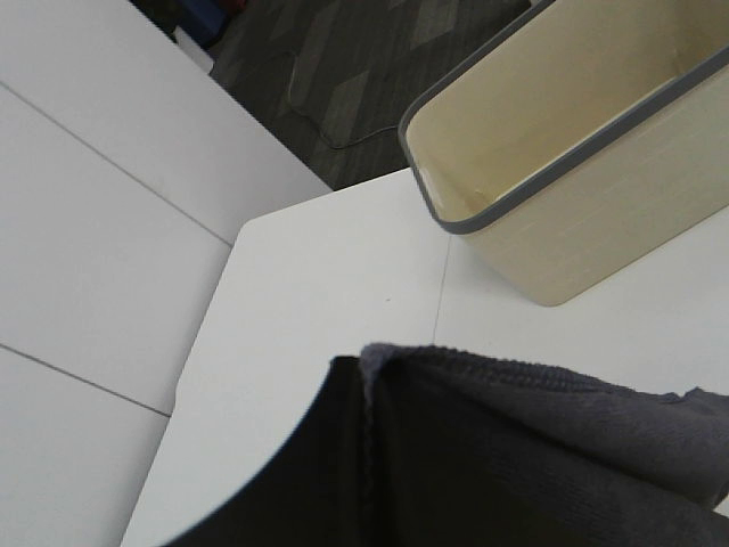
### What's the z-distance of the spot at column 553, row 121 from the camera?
Approximately 0.745 m.

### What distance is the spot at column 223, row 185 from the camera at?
Maybe 1.330 m.

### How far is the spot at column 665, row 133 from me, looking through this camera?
About 0.512 m.

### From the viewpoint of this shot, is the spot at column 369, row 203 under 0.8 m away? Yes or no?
No.

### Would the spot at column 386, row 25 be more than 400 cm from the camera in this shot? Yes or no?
No.

